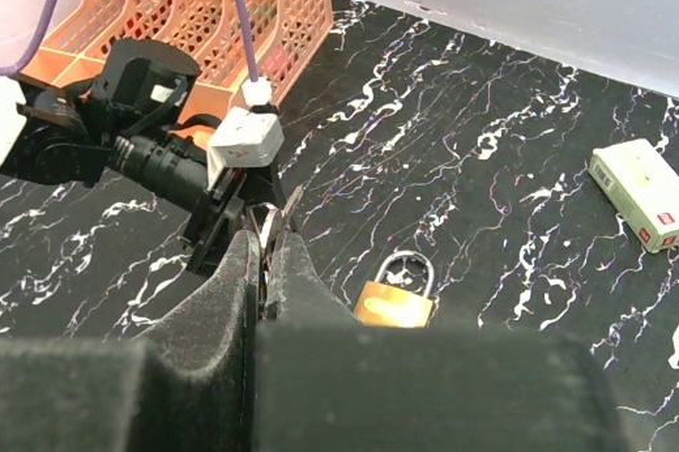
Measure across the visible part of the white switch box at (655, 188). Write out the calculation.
Actual size ≈ 6.5 cm
Endpoints: (621, 214), (676, 173)
Apparent size = √((676 - 621)² + (214 - 173)²) = 69 px
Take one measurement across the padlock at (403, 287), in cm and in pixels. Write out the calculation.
Actual size ≈ 6.5 cm
Endpoints: (365, 285), (432, 290)
Apparent size = √((432 - 365)² + (290 - 285)²) = 67 px
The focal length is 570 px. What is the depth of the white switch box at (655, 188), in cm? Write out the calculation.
Distance = focal length · actual size / apparent size = 570 · 6.5 / 69 = 53.7 cm
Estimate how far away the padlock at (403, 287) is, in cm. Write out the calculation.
Distance = focal length · actual size / apparent size = 570 · 6.5 / 67 = 55.3 cm
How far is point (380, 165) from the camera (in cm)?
66.3
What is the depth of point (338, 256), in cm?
59.3
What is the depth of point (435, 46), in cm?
78.9
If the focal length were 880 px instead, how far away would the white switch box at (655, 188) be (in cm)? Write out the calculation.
Distance = focal length · actual size / apparent size = 880 · 6.5 / 69 = 82.9 cm
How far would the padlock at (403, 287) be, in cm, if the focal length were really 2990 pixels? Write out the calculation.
Distance = focal length · actual size / apparent size = 2990 · 6.5 / 67 = 290.1 cm
